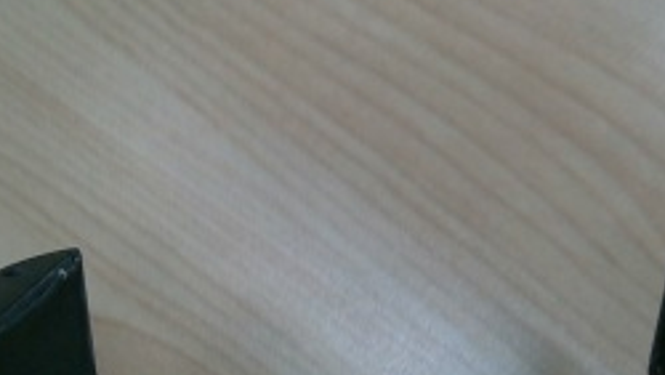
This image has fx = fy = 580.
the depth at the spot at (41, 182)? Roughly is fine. Approximately 132 millimetres.
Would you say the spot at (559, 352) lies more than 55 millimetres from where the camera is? Yes
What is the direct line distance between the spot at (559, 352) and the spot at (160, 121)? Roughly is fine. ~104 millimetres
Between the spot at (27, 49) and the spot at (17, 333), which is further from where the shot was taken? The spot at (27, 49) lies farther out.
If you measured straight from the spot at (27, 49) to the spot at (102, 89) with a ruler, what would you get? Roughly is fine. Around 25 millimetres, point to point.
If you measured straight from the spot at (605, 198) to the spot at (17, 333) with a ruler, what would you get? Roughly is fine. That's roughly 122 millimetres.
